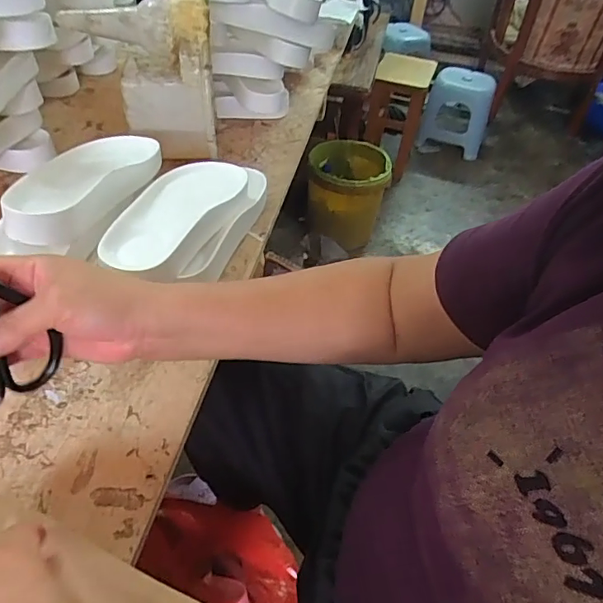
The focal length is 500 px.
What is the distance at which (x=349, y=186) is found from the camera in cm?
156.6

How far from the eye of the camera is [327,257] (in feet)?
5.674

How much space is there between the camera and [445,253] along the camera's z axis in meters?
0.375

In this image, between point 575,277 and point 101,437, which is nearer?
point 575,277

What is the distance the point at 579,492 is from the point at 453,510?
0.065 metres

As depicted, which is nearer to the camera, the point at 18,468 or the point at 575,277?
the point at 575,277

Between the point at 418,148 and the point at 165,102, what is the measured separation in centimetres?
183.7

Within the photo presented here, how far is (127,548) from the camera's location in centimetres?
34.3

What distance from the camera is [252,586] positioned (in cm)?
81.4

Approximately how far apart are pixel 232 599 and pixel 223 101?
0.801m

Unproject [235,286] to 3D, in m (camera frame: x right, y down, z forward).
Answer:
(-0.052, -0.012, 0.393)

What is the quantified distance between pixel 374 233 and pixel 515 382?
64.20 inches

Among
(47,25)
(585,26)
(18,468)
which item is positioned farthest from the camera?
(585,26)

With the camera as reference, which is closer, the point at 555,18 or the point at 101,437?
the point at 101,437

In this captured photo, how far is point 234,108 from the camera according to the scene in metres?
0.833

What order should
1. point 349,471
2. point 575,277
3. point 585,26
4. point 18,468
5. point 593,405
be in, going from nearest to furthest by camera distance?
point 593,405
point 575,277
point 18,468
point 349,471
point 585,26

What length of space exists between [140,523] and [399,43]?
2.741m

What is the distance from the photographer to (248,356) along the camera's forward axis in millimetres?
405

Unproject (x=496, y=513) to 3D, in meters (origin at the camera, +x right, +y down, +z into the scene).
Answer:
(0.089, 0.097, 0.228)

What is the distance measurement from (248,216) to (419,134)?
189.1 cm

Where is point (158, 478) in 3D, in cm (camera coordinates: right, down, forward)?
(-11.0, 13.6, 38.1)

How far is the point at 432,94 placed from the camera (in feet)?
7.474

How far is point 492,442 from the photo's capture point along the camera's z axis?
0.238 m
